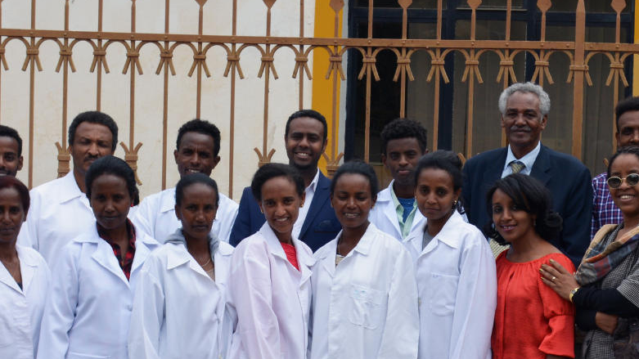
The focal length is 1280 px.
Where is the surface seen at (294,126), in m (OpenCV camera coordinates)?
(-0.10, -0.22, 5.33)

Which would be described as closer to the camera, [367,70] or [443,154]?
[443,154]

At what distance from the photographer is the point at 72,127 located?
17.9 feet

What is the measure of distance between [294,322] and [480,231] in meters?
0.77

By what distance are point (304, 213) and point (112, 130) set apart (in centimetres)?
93

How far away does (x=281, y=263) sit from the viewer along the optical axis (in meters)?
4.77

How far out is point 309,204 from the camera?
208 inches

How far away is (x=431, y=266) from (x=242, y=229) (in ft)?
2.97

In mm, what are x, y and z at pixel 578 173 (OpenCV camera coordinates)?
(1009, -23, 4947)

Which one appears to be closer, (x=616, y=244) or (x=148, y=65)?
(x=616, y=244)

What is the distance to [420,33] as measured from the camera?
9.18 m

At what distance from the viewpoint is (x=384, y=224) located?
5124 mm

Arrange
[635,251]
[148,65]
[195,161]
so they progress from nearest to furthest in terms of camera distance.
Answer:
[635,251]
[195,161]
[148,65]

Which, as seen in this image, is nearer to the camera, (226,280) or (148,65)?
(226,280)

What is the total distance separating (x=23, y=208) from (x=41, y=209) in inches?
26.4

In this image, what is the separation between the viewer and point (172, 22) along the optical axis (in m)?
8.85

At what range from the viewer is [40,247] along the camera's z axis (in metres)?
5.39

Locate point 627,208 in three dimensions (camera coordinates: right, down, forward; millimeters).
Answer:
(1088, 104, 4456)

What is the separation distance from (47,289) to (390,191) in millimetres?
1418

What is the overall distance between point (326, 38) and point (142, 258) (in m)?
1.43

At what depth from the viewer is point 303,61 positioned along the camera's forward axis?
18.5 ft

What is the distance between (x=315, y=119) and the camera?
5365 millimetres

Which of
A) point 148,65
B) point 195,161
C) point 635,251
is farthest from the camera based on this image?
point 148,65
